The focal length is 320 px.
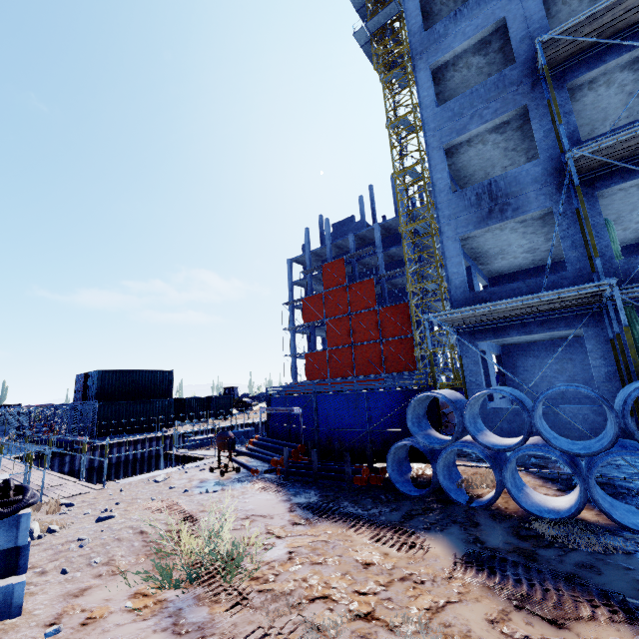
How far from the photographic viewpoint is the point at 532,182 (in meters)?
10.7

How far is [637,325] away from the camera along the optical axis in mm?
8656

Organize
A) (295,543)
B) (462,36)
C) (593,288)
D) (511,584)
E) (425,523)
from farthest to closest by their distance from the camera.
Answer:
(462,36) > (593,288) > (425,523) > (295,543) > (511,584)

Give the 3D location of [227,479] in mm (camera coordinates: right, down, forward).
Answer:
(-2784, 4831, 9633)

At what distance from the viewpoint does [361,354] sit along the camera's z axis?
128 feet

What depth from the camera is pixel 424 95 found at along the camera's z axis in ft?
44.8

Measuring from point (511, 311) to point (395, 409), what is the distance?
14.4ft

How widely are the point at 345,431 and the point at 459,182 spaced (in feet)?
44.5

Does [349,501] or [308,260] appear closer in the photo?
[349,501]

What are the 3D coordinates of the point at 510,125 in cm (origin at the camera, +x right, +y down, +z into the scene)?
(759, -771, 1268)

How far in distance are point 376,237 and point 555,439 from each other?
38656 mm

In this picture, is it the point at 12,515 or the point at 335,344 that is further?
the point at 335,344

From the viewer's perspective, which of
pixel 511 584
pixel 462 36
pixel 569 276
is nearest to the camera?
pixel 511 584

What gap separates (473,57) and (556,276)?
10.9m

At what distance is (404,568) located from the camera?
4.50 m

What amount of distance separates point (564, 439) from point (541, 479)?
5.25 feet

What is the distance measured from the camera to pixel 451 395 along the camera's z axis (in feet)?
24.0

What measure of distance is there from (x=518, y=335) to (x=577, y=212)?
4.06m

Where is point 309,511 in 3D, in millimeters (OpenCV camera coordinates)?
(-225, 4119, 6848)

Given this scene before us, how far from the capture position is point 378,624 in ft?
11.4

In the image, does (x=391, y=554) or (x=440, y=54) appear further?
(x=440, y=54)

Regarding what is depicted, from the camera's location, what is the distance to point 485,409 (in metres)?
10.7

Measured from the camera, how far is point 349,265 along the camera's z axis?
4522 cm
